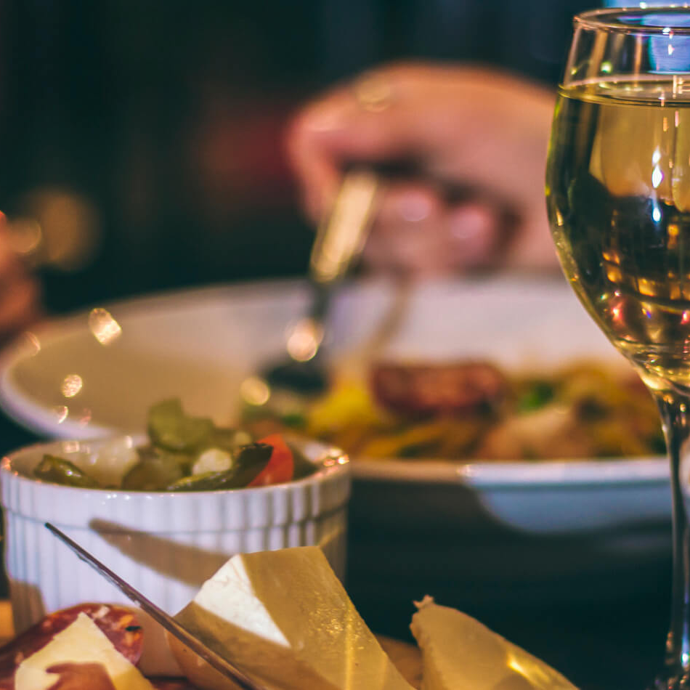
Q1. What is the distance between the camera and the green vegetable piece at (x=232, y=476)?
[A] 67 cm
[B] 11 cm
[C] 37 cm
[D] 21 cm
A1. [C] 37 cm

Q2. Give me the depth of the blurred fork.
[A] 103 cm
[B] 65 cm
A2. [B] 65 cm

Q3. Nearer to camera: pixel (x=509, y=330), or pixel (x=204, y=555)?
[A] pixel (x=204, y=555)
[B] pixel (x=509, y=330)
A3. [A] pixel (x=204, y=555)

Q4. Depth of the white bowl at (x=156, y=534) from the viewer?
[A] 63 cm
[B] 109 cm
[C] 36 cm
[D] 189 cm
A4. [C] 36 cm

